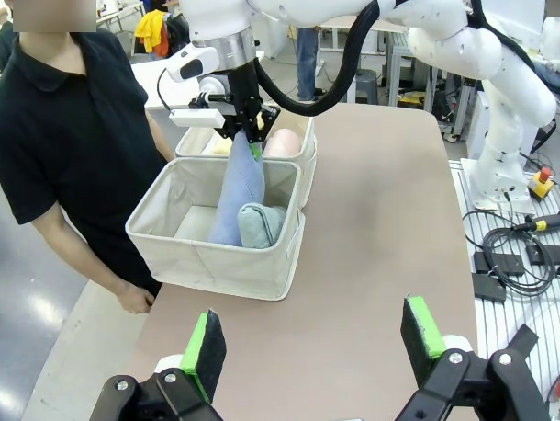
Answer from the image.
Operator: Please estimate how far the spot at pixel 206,359 lies from the spot at pixel 514,283. I need it in centimetres. Say it as you would aloud.
Robot: Eighty-two centimetres.
Operator: What's the depth to the spot at pixel 514,283? I need it in centimetres. Say it as you would aloud.
Robot: Sixty-five centimetres.
Operator: Which one is closer up, the spot at pixel 406,67 or the spot at pixel 485,88?
Robot: The spot at pixel 485,88.
Operator: What is the Euclidean distance between the spot at pixel 485,88 and the spot at pixel 458,116? I need it in centimetres. Say it as you would aloud.
Robot: One hundred sixty-three centimetres.
Operator: What is the depth value of the spot at pixel 458,116? I need it in centimetres. Say it as you would aloud.
Robot: Two hundred nineteen centimetres.
Operator: Estimate the distance from the camera to the spot at pixel 514,258. I need it in centimetres. Say it as you would aloud.
Robot: Seventy-two centimetres.
Operator: Quick one: the spot at pixel 206,359 or the spot at pixel 271,214, which is farther out from the camera?
Robot: The spot at pixel 271,214.
Operator: distance between the spot at pixel 271,214 and the spot at pixel 514,258? I need it in centimetres. Say it as you would aloud.
Robot: Sixty-seven centimetres.
